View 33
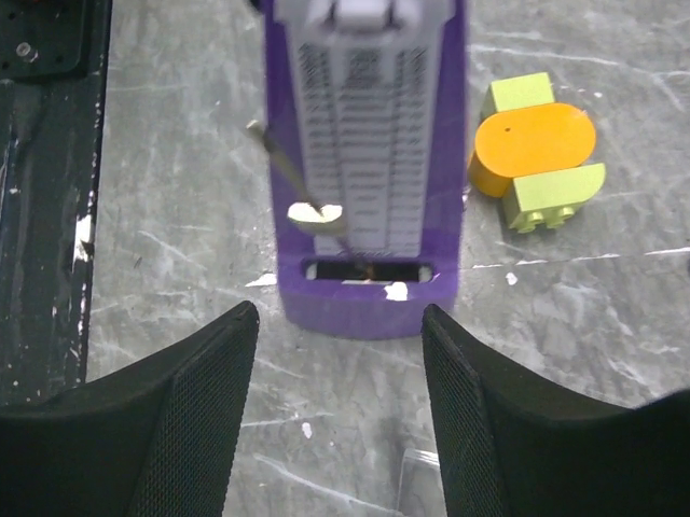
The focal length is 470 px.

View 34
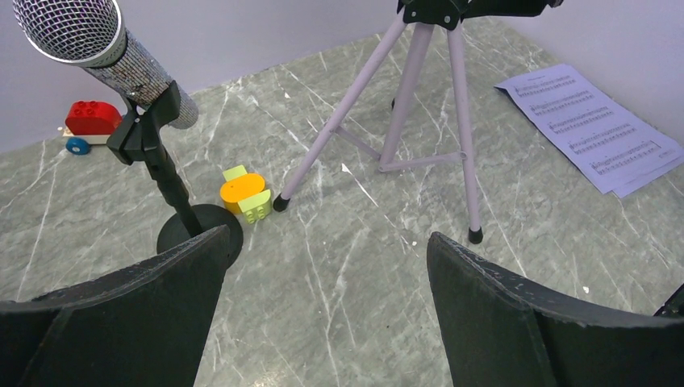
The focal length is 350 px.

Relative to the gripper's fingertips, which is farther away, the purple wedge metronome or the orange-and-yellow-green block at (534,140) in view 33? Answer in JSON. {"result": "orange-and-yellow-green block"}
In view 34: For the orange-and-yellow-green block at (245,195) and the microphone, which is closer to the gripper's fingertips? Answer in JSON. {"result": "microphone"}
